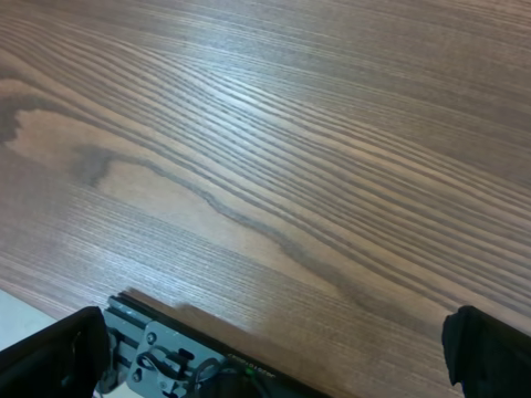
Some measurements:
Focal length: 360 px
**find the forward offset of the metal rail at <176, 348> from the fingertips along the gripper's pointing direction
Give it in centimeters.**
16

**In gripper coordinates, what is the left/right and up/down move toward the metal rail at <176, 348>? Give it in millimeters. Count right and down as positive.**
-94, 188

